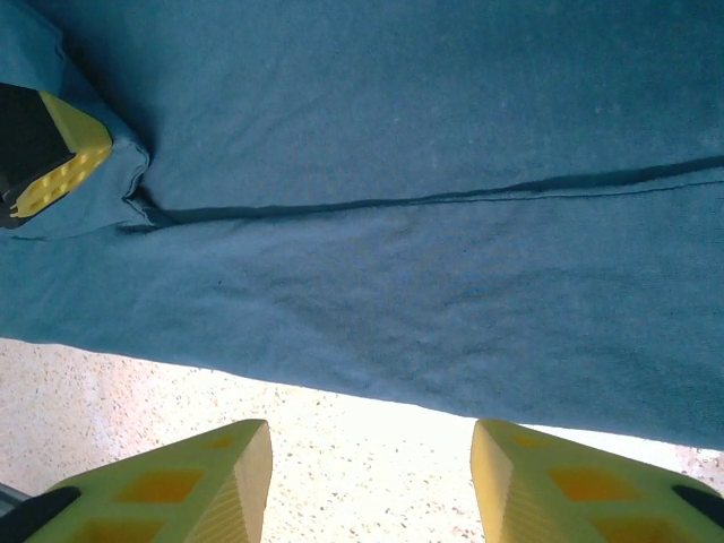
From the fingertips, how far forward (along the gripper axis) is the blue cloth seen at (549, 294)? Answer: 9.8 centimeters
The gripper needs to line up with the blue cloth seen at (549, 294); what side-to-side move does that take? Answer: right 7.8 centimeters
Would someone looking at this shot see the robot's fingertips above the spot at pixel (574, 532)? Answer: yes
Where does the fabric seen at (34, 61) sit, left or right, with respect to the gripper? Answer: left
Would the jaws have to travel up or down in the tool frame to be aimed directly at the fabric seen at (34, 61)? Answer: up
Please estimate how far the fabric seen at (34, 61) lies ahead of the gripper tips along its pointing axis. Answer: 23.7 centimeters
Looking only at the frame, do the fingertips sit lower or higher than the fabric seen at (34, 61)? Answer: lower
